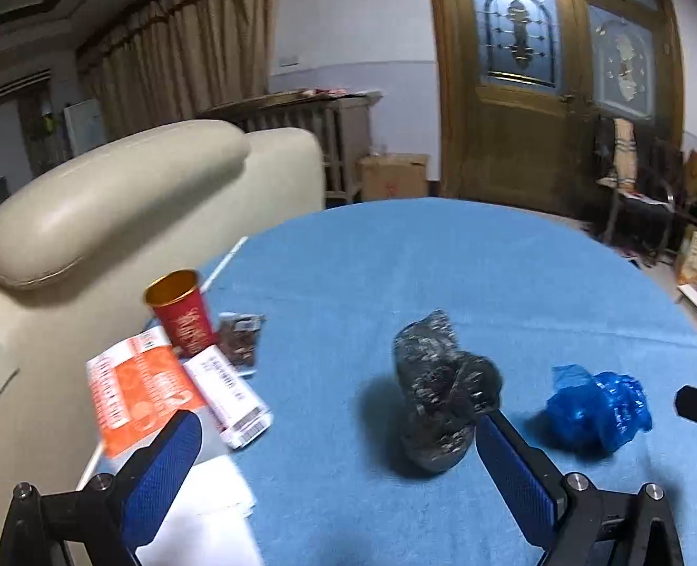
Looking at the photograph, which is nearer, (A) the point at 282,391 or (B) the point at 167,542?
(B) the point at 167,542

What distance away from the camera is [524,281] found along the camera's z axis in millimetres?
398

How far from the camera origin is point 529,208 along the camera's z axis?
2317 mm

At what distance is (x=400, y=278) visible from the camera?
0.42m

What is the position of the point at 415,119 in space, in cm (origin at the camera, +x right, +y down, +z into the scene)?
(51.3, -124.7, 219.6)

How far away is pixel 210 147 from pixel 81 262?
27.8 centimetres

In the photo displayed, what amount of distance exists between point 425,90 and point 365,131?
56.6cm

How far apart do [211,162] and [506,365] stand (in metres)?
0.50

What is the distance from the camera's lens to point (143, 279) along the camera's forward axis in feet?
1.30

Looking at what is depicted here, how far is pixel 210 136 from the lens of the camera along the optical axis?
472 mm

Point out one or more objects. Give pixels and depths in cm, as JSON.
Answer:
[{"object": "cream sofa", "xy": [100, 207], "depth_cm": 29.1}, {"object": "orange tissue pack", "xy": [140, 388], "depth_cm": 19.0}, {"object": "crumpled black plastic bag", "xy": [443, 396], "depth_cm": 18.5}, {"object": "dark snack wrapper", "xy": [243, 338], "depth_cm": 32.7}, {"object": "red paper cup", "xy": [182, 309], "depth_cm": 29.3}, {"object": "balled blue plastic bag", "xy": [596, 415], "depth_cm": 17.0}]

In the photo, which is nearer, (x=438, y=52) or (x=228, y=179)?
(x=228, y=179)

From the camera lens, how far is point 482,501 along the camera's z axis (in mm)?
174

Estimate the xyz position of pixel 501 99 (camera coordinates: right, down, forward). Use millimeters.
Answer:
(1132, -1395, 1925)

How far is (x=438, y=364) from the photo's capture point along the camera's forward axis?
0.654 feet

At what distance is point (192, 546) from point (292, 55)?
284.5 centimetres

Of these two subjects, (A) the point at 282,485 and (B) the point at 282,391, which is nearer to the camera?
(A) the point at 282,485

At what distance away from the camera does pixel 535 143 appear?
2.02 meters
